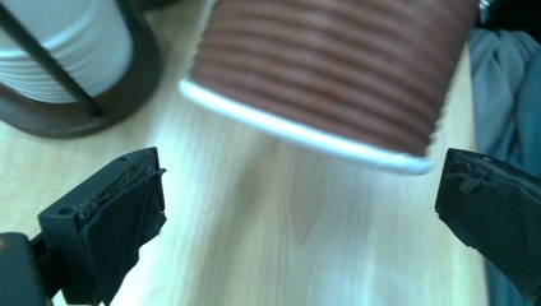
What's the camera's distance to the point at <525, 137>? In camera coordinates, the point at <525, 137> has a depth of 7.6in.
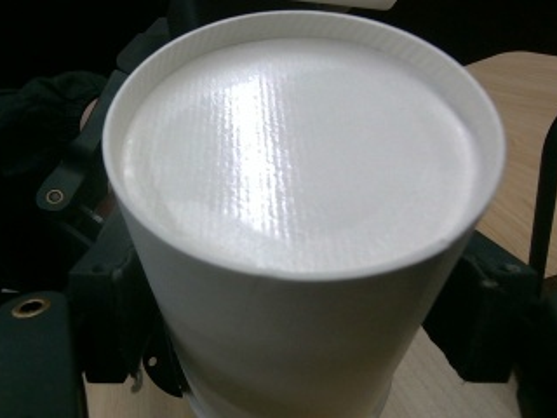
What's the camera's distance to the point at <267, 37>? In camera coordinates, the point at <267, 37> has a depth of 3.2in.
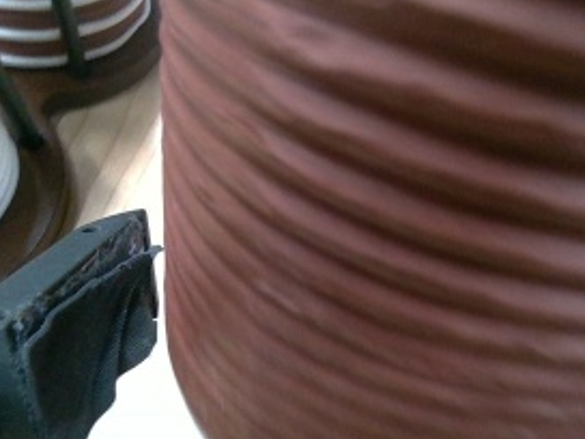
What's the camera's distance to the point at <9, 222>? In camera coordinates, the point at <9, 222> has a depth of 6.7in.
